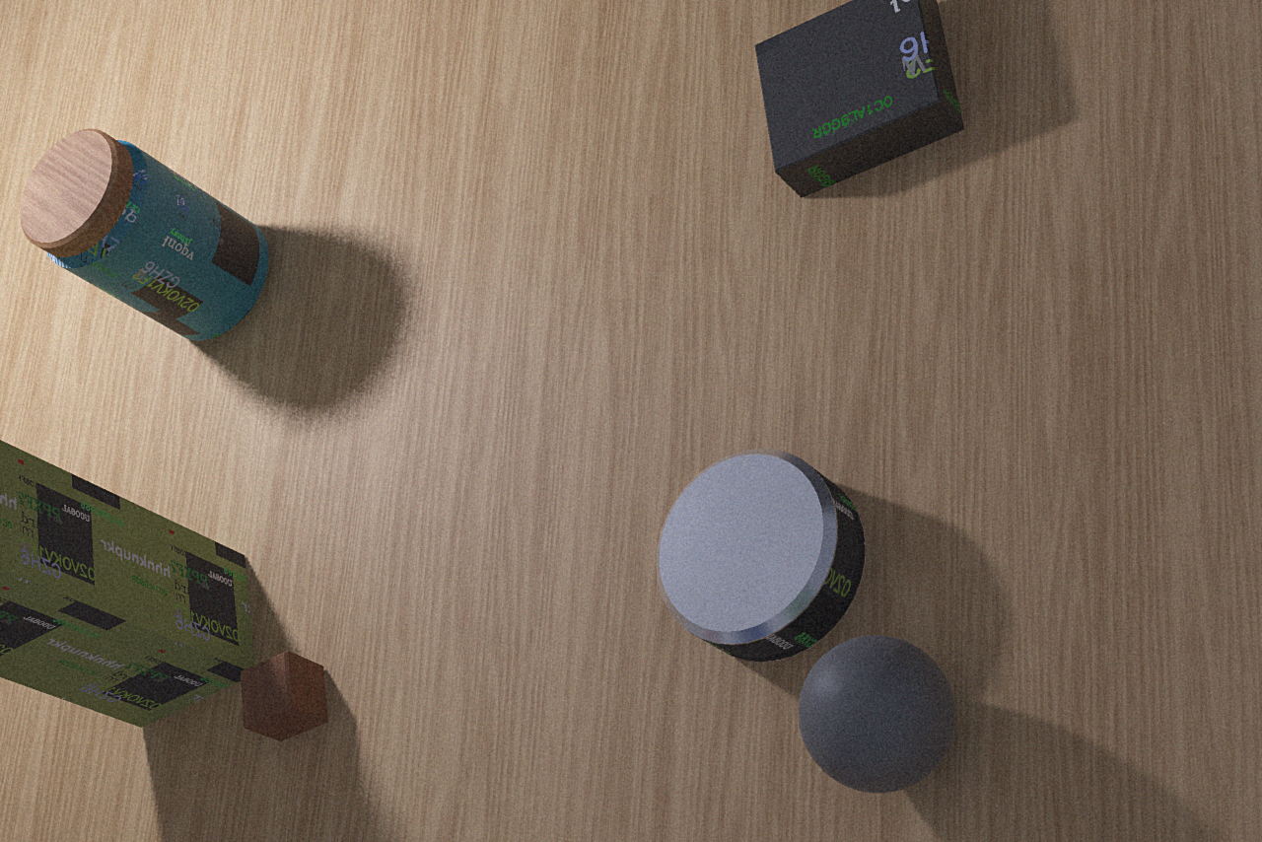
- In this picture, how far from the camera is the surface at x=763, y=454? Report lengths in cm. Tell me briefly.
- The camera is 87.4 cm from the surface at x=763, y=454.
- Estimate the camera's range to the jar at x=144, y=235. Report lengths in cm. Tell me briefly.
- I'd estimate 105.7 cm.
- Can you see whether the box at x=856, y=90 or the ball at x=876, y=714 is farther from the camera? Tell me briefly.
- The farther one is the box.
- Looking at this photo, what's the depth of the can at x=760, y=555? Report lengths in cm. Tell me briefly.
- Somewhere near 85.6 cm.
